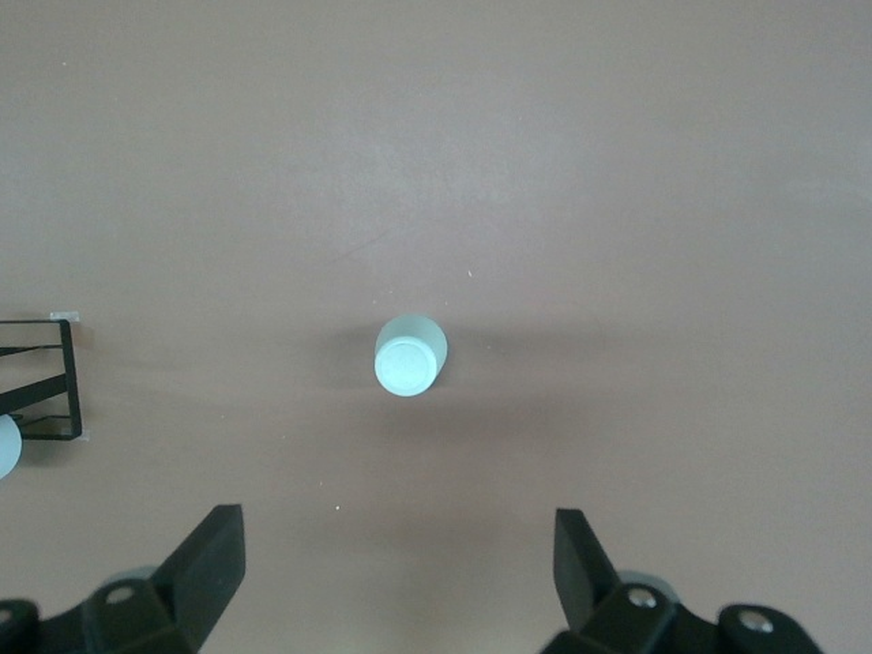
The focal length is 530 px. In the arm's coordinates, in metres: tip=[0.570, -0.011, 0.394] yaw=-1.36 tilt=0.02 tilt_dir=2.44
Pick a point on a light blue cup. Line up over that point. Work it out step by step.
Light blue cup: pixel (410, 344)
Where the gripper would land: (430, 349)
Offset right in the picture ≈ -0.017 m
Offset up in the picture ≈ 0.006 m
Picture right, in the arm's axes = (cos(yaw), sin(yaw)) = (cos(-1.36), sin(-1.36)) = (0.209, -0.978)
Picture up, in the arm's axes = (-sin(yaw), cos(yaw)) = (0.978, 0.209)
Move = offset right · picture right + offset up · picture up = -0.017 · (0.209, -0.978) + 0.006 · (0.978, 0.209) = (0.002, 0.018) m
Goal = tip + move = (0.570, -0.011) + (0.002, 0.018) = (0.572, 0.007) m
Length of the move = √(0.002² + 0.018²) = 0.018 m
Lined up before the move (within 0.02 m)? 0.018 < 0.02, so yes
